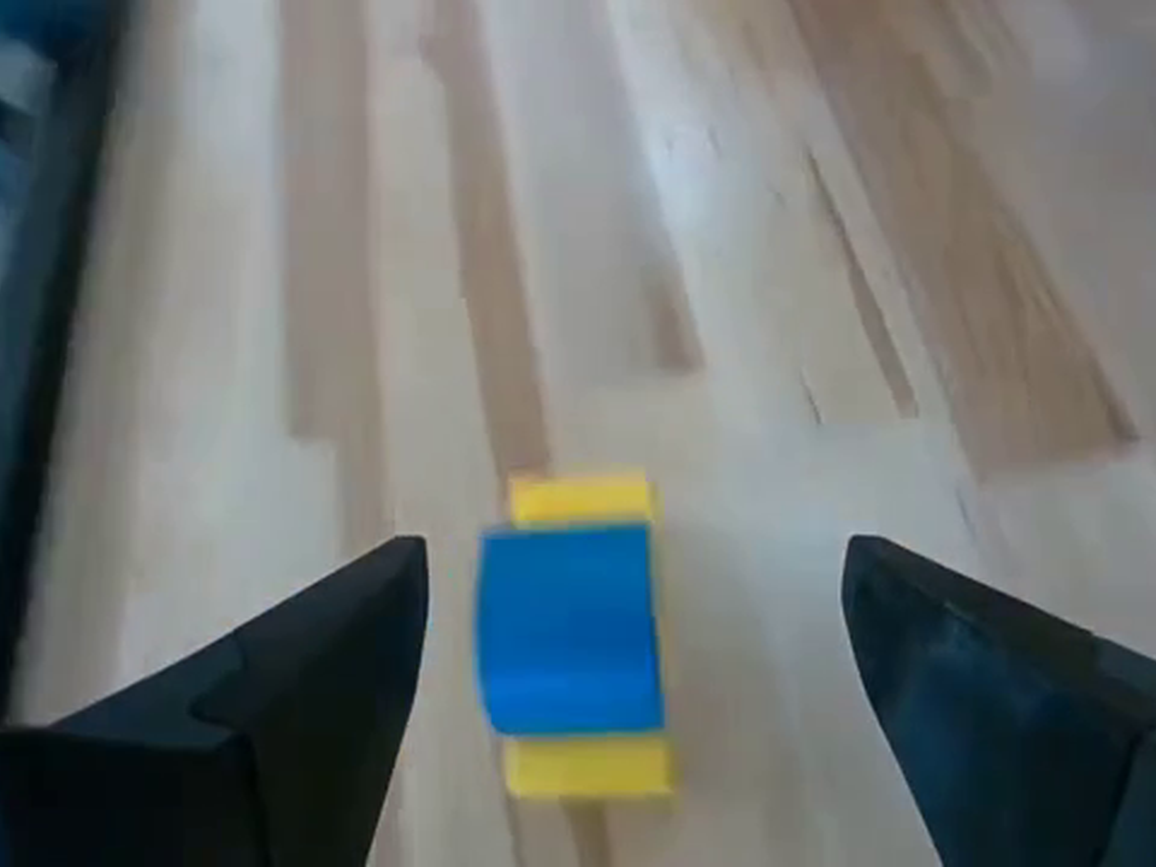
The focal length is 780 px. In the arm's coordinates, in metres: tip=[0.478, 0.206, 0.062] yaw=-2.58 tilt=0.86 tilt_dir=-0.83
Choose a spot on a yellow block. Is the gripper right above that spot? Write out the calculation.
Yellow block: at (620, 767)
Spot straight below the gripper: (661, 612)
Offset right in the image ≈ -0.011 m
Offset up in the image ≈ -0.020 m
Image right, in the arm's axes = (cos(yaw), sin(yaw)) = (cos(-2.58), sin(-2.58)) = (-0.846, -0.533)
Image up, in the arm's axes = (-sin(yaw), cos(yaw)) = (0.533, -0.846)
Move = offset right × image right + offset up × image up = -0.011 × (-0.846, -0.533) + (-0.020) × (0.533, -0.846) = (-0.001, 0.023) m
Target = tip + move = (0.478, 0.206) + (-0.001, 0.023) = (0.477, 0.229) m
Distance to move = √((-0.001)² + 0.023²) = 0.023 m
Lined up (within 0.02 m)? 0.023 ≥ 0.02, so no
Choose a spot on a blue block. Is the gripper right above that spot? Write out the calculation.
Blue block: at (564, 588)
Spot straight below the gripper: (661, 612)
Offset right in the image ≈ -0.016 m
Offset up in the image ≈ 0.005 m
Image right, in the arm's axes = (cos(yaw), sin(yaw)) = (cos(-2.58), sin(-2.58)) = (-0.846, -0.533)
Image up, in the arm's axes = (-sin(yaw), cos(yaw)) = (0.533, -0.846)
Move = offset right × image right + offset up × image up = -0.016 × (-0.846, -0.533) + 0.005 × (0.533, -0.846) = (0.016, 0.004) m
Target = tip + move = (0.478, 0.206) + (0.016, 0.004) = (0.494, 0.210) m
Distance to move = √(0.016² + 0.004²) = 0.016 m
Lined up (within 0.02 m)? 0.016 < 0.02, so yes
